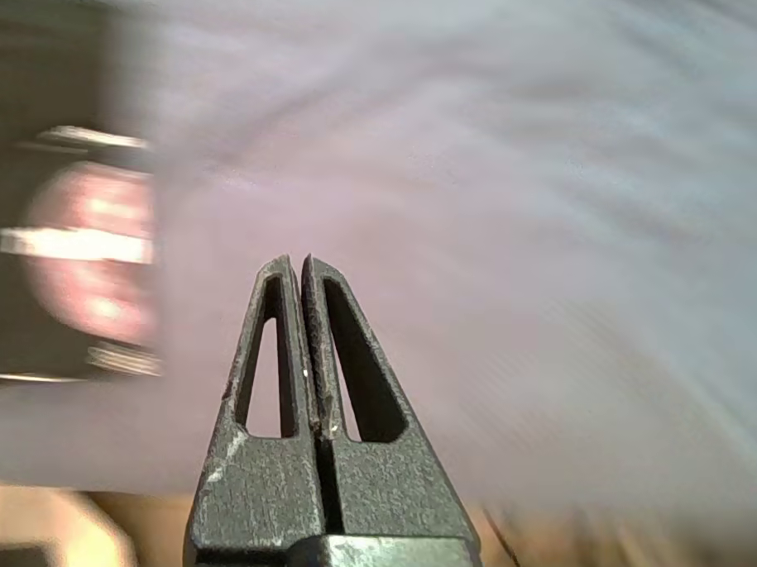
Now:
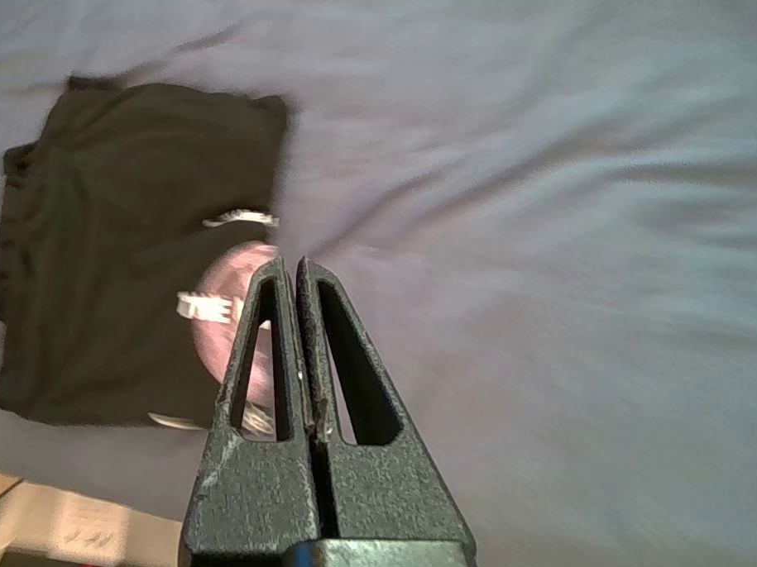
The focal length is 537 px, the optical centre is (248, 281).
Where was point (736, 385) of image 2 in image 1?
[519, 268]
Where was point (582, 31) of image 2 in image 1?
out of view
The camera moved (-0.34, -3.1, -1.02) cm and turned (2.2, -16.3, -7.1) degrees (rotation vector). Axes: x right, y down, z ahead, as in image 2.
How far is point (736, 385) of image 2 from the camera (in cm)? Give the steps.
Same point in image 1: (519, 268)
Lens distortion: small
Corrected for the turn = (519, 268) rotated by (-2.2, 16.3, 7.1) degrees = (748, 340)
Disparity in y = 340 - 385 = -45 px
Pixels from centre = 340 - 281 = 59 px
Depth = (focal length · move down - pixels from centre · move ahead) / disparity = (537 · (-3.1) - 59 · (-1.02)) / (-45) = (-1664.7 - (-60.18)) / (-45) = -1604.52 / (-45) = 35.7 cm
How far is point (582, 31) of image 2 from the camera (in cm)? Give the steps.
Same point in image 1: out of view, so can't triangulate
Depth ≈ 45.4 cm
